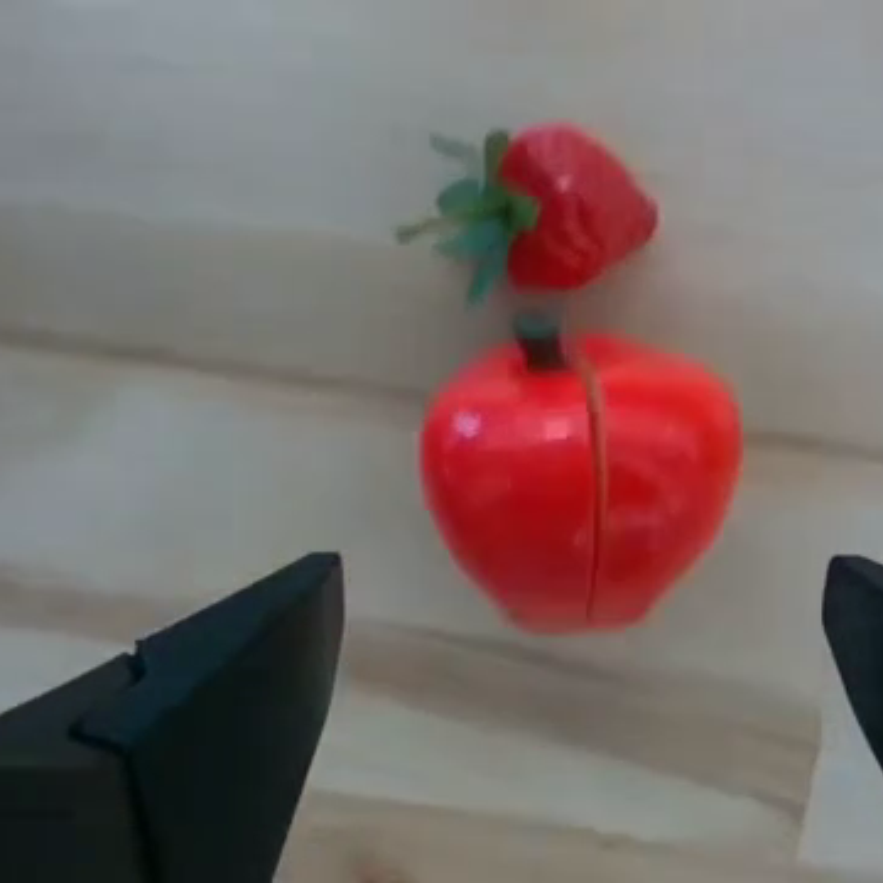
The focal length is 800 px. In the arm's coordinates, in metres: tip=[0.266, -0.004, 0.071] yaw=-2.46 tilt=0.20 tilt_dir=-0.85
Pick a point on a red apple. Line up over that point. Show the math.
Red apple: pixel (582, 479)
Where the gripper would land: (576, 543)
Gap right in the picture ≈ 0.000 m
Gap up in the picture ≈ 0.011 m
Picture right, in the arm's axes = (cos(yaw), sin(yaw)) = (cos(-2.46), sin(-2.46)) = (-0.777, -0.630)
Picture up, in the arm's axes = (-sin(yaw), cos(yaw)) = (0.630, -0.777)
Move = gap right × picture right + gap up × picture up = 0.000 × (-0.777, -0.630) + 0.011 × (0.630, -0.777) = (0.007, -0.009) m
Target = tip + move = (0.266, -0.004) + (0.007, -0.009) = (0.273, -0.013) m
Length of the move = √(0.007² + (-0.009)²) = 0.011 m
Lined up before moving (within 0.02 m)? 0.011 < 0.02, so yes
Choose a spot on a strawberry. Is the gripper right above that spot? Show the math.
Strawberry: pixel (558, 209)
Where the gripper would land: (576, 543)
Gap right in the picture ≈ -0.002 m
Gap up in the picture ≈ 0.057 m
Picture right, in the arm's axes = (cos(yaw), sin(yaw)) = (cos(-2.46), sin(-2.46)) = (-0.777, -0.630)
Picture up, in the arm's axes = (-sin(yaw), cos(yaw)) = (0.630, -0.777)
Move = gap right × picture right + gap up × picture up = -0.002 × (-0.777, -0.630) + 0.057 × (0.630, -0.777) = (0.037, -0.043) m
Target = tip + move = (0.266, -0.004) + (0.037, -0.043) = (0.303, -0.047) m
Length of the move = √(0.037² + (-0.043)²) = 0.057 m
Lined up (within 0.02 m)? 0.057 ≥ 0.02, so no
